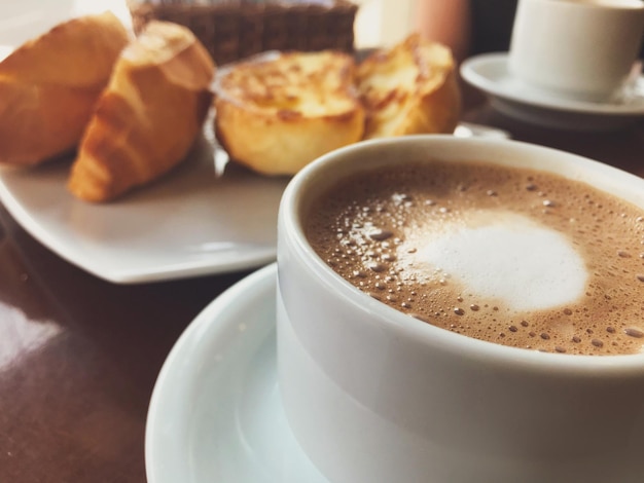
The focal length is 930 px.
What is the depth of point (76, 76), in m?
0.465
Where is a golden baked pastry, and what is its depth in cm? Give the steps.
Location: (144, 114)
Edge pixels: (91, 200), (191, 34)
Apparent size = √((191 - 91)² + (200 - 34)²) = 194 px
True size ≈ 9.5 cm
Depth = focal length × true size / apparent size = 930 × 9.5 / 194 = 45.5 cm
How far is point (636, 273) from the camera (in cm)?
29.7
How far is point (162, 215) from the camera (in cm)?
43.2
